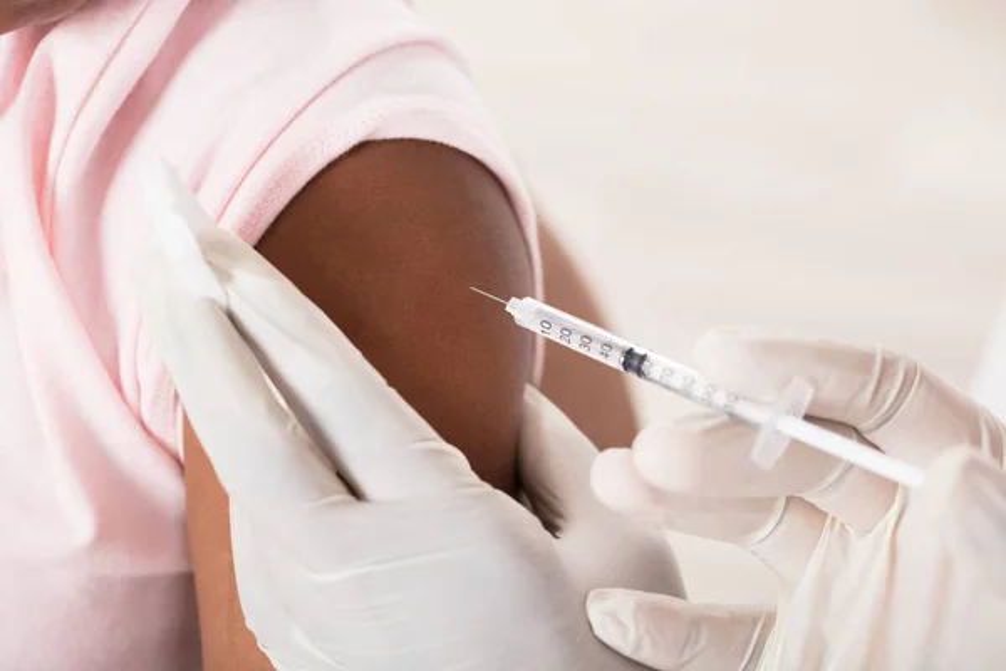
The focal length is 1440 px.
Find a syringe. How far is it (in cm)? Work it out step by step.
Pixel: (710, 395)
Opposite edges: (471, 287), (921, 482)
Size in the image = √((921 − 471)² + (482 − 287)²) = 490 px
Actual size ≈ 12.3 cm
Depth = focal length × actual size ÷ size in the image = 1440 × 12.3 ÷ 490 = 36.1 cm
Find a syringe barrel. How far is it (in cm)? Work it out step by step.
Pixel: (624, 356)
Opposite edges: (507, 306), (758, 413)
Size in the image = √((758 − 507)² + (413 − 306)²) = 273 px
Actual size ≈ 7.1 cm
Depth = focal length × actual size ÷ size in the image = 1440 × 7.1 ÷ 273 = 37.5 cm
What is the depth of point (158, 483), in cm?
42.8
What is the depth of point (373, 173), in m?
0.402
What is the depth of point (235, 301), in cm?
37.7
